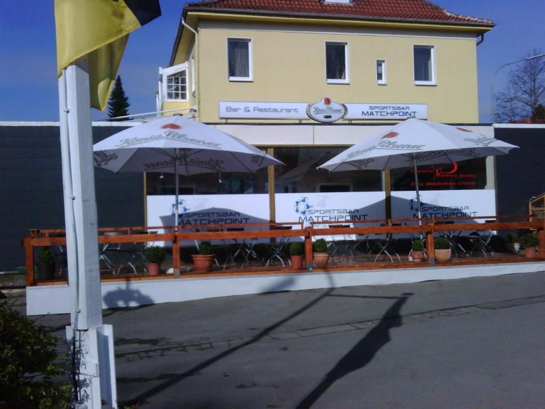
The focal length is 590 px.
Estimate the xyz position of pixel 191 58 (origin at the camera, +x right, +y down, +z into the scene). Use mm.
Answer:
(-2375, -4288, 17484)

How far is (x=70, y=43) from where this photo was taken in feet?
11.9

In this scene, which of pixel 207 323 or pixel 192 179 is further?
pixel 192 179

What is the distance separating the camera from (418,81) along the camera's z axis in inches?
667

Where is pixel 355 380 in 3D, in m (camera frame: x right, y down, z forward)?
(0.80, 1.69, 5.72)

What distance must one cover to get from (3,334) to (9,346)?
17cm

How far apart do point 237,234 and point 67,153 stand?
714 centimetres

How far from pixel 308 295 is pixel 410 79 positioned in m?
8.69

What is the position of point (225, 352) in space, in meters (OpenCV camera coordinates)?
(-0.57, 1.78, 7.12)

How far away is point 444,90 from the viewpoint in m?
17.0

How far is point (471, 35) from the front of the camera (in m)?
17.3

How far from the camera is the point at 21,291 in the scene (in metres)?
13.2

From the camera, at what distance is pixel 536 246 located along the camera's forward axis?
40.8ft

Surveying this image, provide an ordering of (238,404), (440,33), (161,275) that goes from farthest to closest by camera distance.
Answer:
(440,33)
(161,275)
(238,404)

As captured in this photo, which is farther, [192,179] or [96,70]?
[192,179]

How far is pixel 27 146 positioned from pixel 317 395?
11.0m

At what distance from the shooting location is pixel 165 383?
5.94m

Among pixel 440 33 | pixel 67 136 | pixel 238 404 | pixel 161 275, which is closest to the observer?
pixel 67 136

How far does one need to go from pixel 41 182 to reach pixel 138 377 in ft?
30.0

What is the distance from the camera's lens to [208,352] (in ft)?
23.5

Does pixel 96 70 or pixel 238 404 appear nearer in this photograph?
pixel 96 70

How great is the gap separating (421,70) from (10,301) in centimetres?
1235

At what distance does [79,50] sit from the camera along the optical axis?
3631mm
